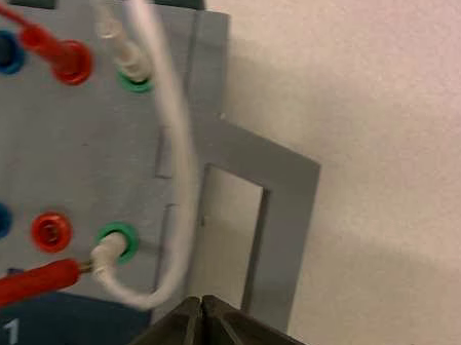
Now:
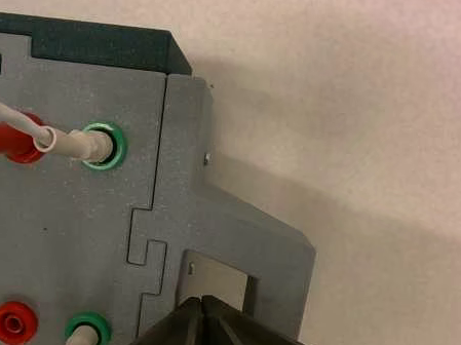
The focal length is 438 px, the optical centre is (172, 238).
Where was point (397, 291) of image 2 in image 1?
[388, 235]
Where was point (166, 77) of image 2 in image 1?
[196, 13]
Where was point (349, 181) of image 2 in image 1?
[345, 135]
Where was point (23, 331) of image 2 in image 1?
[58, 239]
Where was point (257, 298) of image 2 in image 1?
[266, 207]
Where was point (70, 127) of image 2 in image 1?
[113, 55]
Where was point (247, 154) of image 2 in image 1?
[257, 110]
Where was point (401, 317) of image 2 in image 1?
[392, 260]
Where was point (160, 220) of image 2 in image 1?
[186, 137]
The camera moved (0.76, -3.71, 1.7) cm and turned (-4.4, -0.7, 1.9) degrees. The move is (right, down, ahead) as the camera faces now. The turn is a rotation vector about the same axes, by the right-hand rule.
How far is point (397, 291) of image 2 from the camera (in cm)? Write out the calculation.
Match in image 1: (388, 235)
Lens distortion: small
Without the rotation = (388, 235) rotated by (4.4, 0.7, -1.9) degrees = (395, 194)
Parallax in y = 194 - 291 = -97 px
Pixels from centre = 194 - 238 = -44 px
Depth = (focal length · move down - pixels from centre · move ahead) / parallax = (438 · (-3.71) - (-44) · 1.7) / (-97) = (-1624.98 - (-74.8)) / (-97) = -1550.18 / (-97) = 16.0 cm
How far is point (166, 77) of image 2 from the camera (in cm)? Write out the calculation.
Match in image 1: (196, 13)
Lens distortion: small
Without the rotation = (196, 13) rotated by (4.4, 0.7, -1.9) degrees = (194, -32)
Parallax in y = -32 - 77 = -109 px
Pixels from centre = -32 - 238 = -270 px
Depth = (focal length · move down - pixels from centre · move ahead) / parallax = (438 · (-3.71) - (-270) · 1.7) / (-109) = (-1624.98 - (-459)) / (-109) = -1165.98 / (-109) = 10.7 cm
